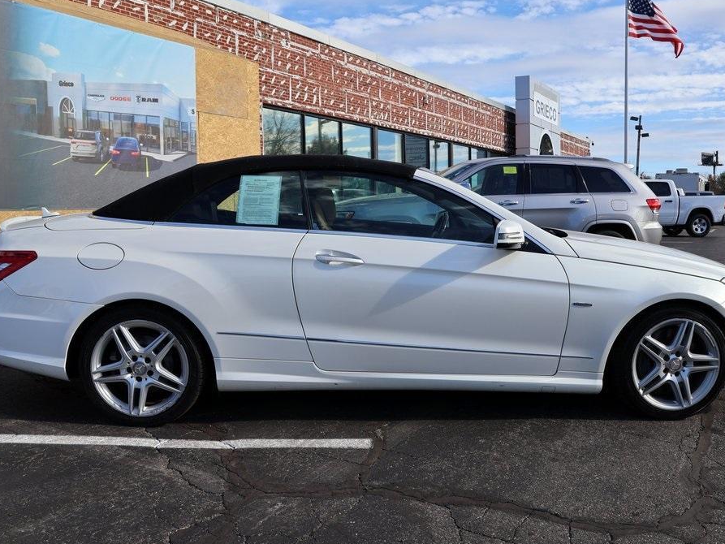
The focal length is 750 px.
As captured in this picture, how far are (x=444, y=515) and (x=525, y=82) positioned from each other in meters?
28.0

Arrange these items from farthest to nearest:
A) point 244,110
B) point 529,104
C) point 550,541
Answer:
point 529,104
point 244,110
point 550,541

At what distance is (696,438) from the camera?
4.16 meters

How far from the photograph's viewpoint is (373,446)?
13.3ft

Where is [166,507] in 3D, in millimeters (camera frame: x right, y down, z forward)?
(-868, 1047, 3318)

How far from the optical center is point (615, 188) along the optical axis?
390 inches

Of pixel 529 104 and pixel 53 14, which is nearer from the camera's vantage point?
pixel 53 14

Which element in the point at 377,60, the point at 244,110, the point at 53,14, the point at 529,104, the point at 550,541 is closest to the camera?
the point at 550,541

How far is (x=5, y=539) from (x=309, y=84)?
13.6m

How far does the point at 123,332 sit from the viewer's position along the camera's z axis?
13.9ft

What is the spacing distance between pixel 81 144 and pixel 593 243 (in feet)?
25.9

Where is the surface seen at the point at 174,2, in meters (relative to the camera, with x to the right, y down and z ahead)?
(-3.06, -4.38, 12.15)

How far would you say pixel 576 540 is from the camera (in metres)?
3.01

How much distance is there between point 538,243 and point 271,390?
5.81 feet

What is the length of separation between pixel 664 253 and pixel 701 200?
23059 mm

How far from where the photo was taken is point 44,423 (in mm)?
4472

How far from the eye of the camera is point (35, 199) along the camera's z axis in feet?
31.9

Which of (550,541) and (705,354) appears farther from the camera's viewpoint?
(705,354)

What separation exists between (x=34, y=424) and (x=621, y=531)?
10.9 feet

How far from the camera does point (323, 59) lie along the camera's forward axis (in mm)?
16191

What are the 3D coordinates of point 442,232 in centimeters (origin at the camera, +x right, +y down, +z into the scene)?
(47, -23, 434)

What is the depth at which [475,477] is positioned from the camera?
3.64 m

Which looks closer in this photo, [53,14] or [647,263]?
[647,263]
